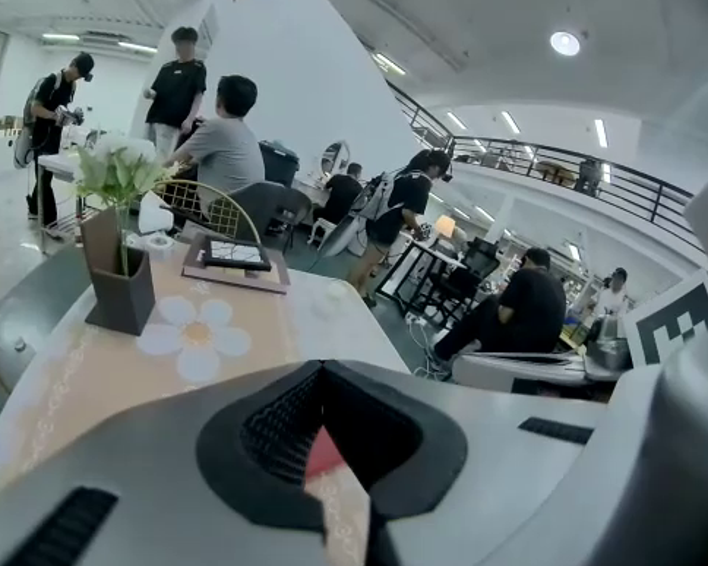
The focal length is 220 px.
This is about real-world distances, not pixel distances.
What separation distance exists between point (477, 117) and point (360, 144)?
3.506m

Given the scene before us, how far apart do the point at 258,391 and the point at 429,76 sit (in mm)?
6132

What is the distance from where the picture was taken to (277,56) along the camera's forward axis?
1788mm

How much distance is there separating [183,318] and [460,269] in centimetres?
300.6

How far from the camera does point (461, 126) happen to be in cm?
449.5

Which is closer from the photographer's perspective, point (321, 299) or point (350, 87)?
point (321, 299)

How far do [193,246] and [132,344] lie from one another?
0.269 meters

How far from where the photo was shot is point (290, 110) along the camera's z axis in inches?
89.17

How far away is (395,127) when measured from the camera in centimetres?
307.2

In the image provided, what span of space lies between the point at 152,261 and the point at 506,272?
16.759 ft

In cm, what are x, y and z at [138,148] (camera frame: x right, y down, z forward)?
(-30.3, -18.6, 18.7)

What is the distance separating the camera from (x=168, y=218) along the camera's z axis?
0.555m

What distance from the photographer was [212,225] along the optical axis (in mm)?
735

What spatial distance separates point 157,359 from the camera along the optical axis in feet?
0.725

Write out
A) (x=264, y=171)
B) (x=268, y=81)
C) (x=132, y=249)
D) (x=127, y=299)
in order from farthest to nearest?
(x=268, y=81) → (x=264, y=171) → (x=132, y=249) → (x=127, y=299)

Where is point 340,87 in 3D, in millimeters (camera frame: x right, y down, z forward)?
(-103, -2707, 2367)

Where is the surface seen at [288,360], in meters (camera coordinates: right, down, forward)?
(-0.104, 0.130, 0.348)

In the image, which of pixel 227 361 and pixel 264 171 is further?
pixel 264 171

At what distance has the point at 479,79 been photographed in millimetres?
3350

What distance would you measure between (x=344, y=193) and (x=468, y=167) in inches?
143.67

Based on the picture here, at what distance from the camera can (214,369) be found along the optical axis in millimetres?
263

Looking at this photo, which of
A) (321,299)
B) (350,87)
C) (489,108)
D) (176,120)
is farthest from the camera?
(489,108)

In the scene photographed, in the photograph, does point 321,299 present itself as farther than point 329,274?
No
